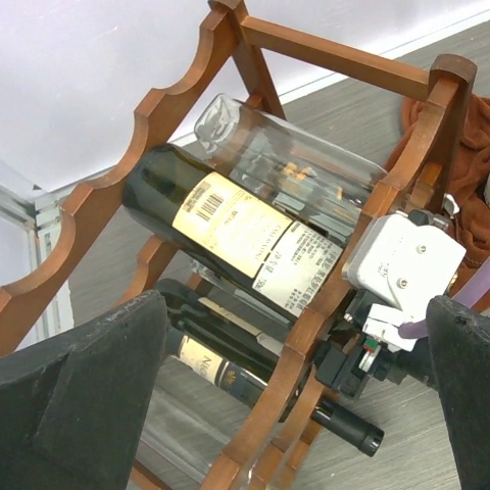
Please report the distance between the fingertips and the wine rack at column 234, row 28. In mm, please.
319
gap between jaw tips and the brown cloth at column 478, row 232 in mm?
401
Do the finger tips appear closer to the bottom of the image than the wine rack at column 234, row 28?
Yes
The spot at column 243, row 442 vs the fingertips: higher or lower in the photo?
Lower
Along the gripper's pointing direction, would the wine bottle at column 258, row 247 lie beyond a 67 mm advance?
Yes
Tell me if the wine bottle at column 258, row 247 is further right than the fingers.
No
